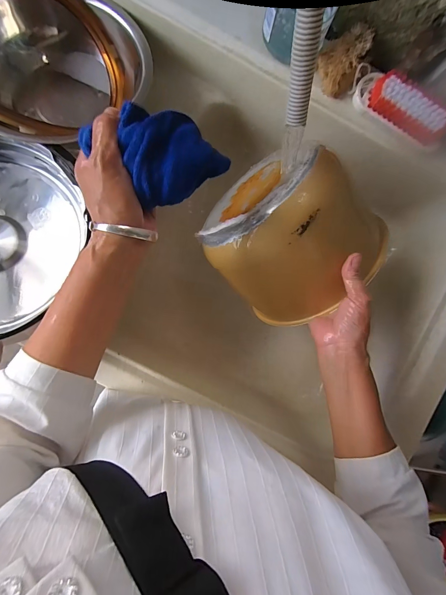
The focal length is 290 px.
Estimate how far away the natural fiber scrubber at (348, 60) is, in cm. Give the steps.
Edges: (360, 22), (325, 95)
Actual size ~ 10.9 cm
Apparent size = sqrt((360 - 325)**2 + (95 - 22)**2) = 81 px
Depth = focal length * actual size / apparent size = 290 * 10.9 / 81 = 39.0 cm
